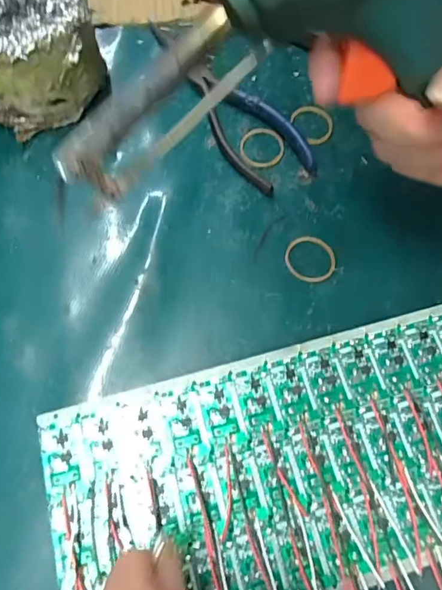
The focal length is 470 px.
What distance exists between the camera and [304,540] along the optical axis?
21.7 cm

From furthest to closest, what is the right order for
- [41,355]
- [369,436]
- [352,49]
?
[41,355] > [369,436] > [352,49]

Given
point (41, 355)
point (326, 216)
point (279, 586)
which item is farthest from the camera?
point (326, 216)

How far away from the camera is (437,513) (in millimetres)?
221

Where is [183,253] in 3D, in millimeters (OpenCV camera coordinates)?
(-21, -24, 278)

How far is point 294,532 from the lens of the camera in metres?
0.218

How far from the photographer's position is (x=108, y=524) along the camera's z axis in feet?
0.716

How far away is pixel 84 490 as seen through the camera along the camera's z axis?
8.82 inches

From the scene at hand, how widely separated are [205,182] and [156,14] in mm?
144

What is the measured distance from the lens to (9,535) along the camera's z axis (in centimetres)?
23.0

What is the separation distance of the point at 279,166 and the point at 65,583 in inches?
9.92

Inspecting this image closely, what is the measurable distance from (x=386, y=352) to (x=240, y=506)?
0.108 meters

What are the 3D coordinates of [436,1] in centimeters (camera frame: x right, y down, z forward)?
(8.0, -10.8, 16.8)

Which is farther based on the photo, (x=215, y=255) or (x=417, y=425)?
(x=215, y=255)

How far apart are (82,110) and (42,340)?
0.498ft

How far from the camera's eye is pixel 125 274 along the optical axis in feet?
0.892

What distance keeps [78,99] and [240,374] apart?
7.98 inches

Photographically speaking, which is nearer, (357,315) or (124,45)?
(357,315)

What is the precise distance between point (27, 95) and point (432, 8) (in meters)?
0.226

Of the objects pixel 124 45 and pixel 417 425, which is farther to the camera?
pixel 124 45

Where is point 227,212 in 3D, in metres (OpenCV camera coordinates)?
(0.005, -0.051, 0.291)

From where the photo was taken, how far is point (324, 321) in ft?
0.879

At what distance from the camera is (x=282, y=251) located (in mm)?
282
